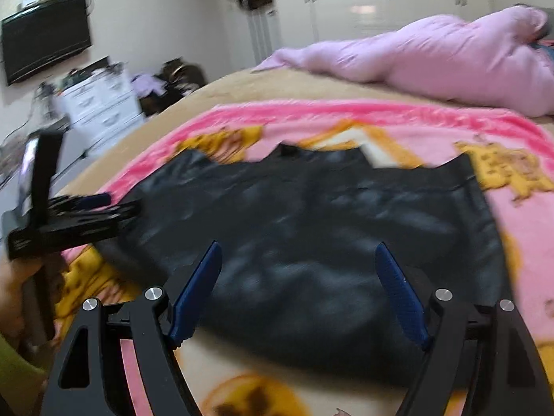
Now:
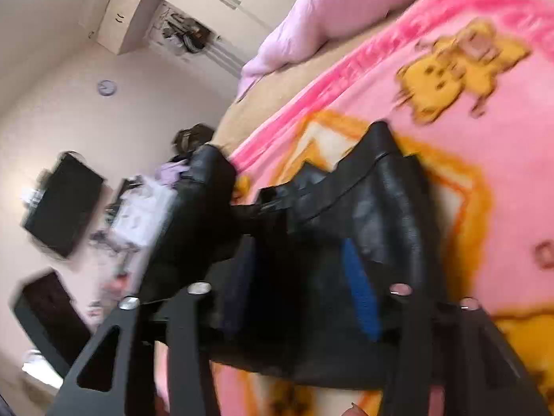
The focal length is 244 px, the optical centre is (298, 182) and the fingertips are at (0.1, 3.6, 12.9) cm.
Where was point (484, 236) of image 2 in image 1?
[515, 282]
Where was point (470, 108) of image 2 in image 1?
[510, 198]
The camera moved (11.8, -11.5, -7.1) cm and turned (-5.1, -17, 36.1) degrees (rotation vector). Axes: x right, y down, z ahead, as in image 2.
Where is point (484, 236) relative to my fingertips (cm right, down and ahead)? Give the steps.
In image 1: (515, 282)
Lens distortion: too large to triangulate
Estimated depth ≈ 15.6 cm
Right of the camera ≈ 15.5 cm
Down from the camera ≈ 4.6 cm
Offset = (right, down, depth) - fingertips = (15.5, 4.6, 15.6) - (0.1, 3.6, 12.9) = (15.4, 1.0, 2.7) cm
Would the fingertips close on that exact spot? no
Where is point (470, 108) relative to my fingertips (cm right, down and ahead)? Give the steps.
In image 1: (510, 198)
Lens distortion: too large to triangulate
Estimated depth ≈ 22.0 cm
Right of the camera ≈ 19.8 cm
Down from the camera ≈ -8.5 cm
Offset = (right, down, depth) - fingertips = (19.8, -8.5, 22.0) - (0.1, 3.6, 12.9) = (19.7, -12.1, 9.1) cm
Would the fingertips close on that exact spot? no
